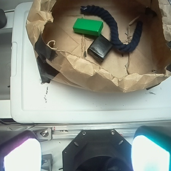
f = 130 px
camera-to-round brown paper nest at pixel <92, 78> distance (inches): 7.0
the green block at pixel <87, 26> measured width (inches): 1.3
